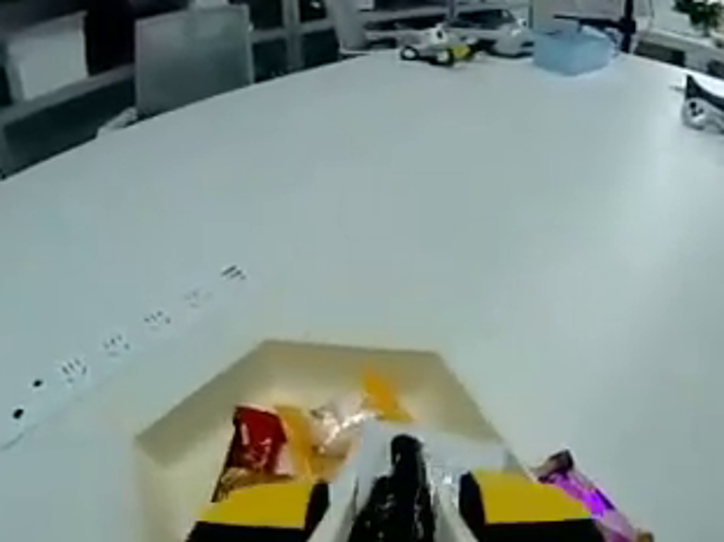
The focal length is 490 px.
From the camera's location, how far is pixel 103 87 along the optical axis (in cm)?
189.6

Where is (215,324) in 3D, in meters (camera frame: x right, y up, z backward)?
(-0.118, -0.043, -0.381)

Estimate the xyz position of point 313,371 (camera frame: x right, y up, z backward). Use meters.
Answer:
(-0.032, -0.065, -0.313)

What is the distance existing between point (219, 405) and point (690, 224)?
0.526 meters

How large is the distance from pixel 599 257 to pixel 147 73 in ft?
5.639

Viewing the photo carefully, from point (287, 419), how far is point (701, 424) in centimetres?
27.7

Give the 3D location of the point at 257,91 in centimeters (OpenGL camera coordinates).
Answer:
(-22.5, 37.8, -97.7)

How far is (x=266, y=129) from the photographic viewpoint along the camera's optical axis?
76.8 centimetres

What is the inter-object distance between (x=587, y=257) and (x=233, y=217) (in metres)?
0.372

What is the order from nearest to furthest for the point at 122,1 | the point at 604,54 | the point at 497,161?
the point at 497,161
the point at 604,54
the point at 122,1

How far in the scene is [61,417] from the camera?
29.9 centimetres

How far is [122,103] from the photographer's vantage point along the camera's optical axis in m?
1.982

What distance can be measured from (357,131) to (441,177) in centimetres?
20.6

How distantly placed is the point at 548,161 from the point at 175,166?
52.4 cm

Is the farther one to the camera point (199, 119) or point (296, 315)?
point (199, 119)

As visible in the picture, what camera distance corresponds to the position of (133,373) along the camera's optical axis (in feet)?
1.103

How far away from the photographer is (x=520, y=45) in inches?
47.62

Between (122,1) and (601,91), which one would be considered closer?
(601,91)

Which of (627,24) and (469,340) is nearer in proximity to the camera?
(469,340)

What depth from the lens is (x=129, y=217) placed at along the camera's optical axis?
541 millimetres

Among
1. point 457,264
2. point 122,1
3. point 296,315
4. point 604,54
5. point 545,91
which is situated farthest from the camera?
point 122,1

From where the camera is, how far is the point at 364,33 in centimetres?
203.6

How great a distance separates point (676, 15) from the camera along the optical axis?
265.3 cm
